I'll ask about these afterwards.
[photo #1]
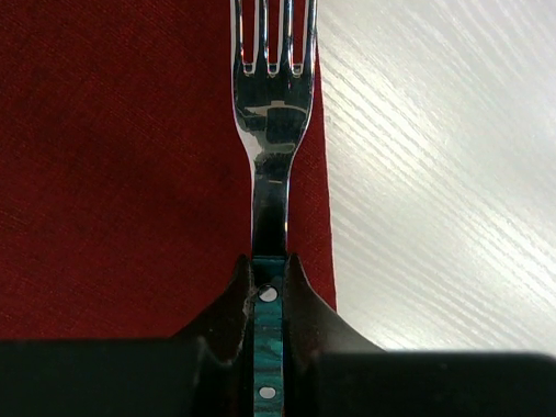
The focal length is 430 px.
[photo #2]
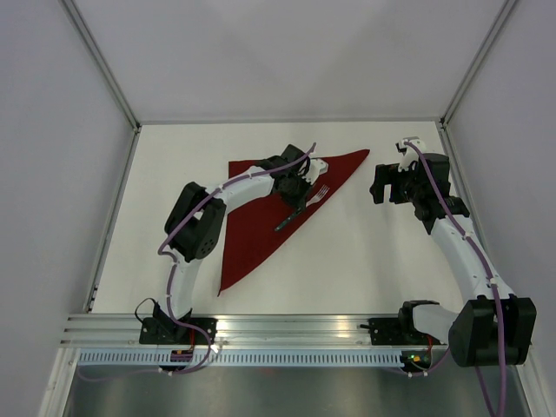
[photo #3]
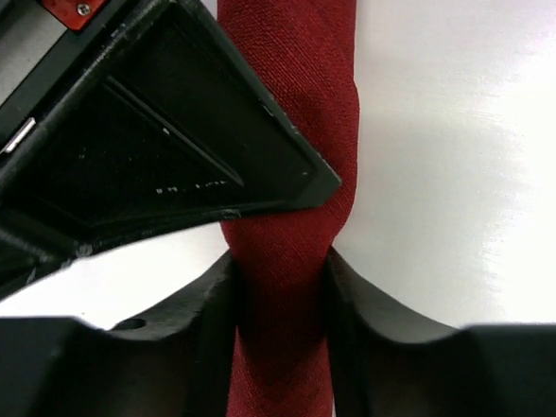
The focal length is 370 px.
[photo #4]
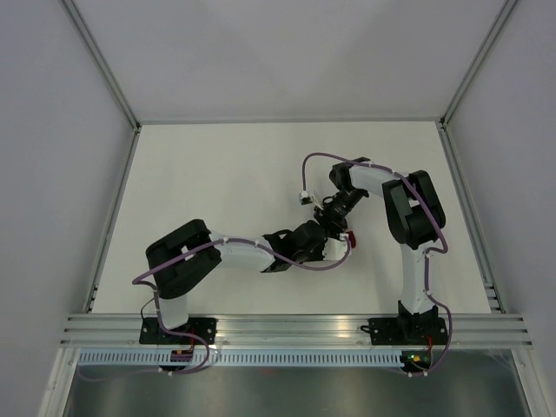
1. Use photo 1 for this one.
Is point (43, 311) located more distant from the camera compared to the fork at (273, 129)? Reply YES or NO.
YES
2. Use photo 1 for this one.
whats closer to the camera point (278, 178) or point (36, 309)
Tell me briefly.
Point (278, 178).
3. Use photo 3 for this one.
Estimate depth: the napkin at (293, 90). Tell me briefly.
Roughly 11.1cm from the viewpoint.
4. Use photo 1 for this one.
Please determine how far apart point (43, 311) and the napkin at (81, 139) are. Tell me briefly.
Around 6.9cm, point to point.
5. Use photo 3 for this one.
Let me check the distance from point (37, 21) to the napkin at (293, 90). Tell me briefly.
6.5cm
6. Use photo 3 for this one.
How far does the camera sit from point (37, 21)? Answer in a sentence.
I'd say 6.7cm.
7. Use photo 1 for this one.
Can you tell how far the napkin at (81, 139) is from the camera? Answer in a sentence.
It's 14.6cm away.
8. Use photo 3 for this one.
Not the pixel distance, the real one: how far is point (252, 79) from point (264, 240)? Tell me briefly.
Close to 5.1cm.
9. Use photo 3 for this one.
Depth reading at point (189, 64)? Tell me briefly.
Looks like 8.0cm.
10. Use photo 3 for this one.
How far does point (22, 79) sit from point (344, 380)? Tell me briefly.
Close to 9.5cm.
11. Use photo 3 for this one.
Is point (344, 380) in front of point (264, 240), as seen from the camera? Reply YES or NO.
YES
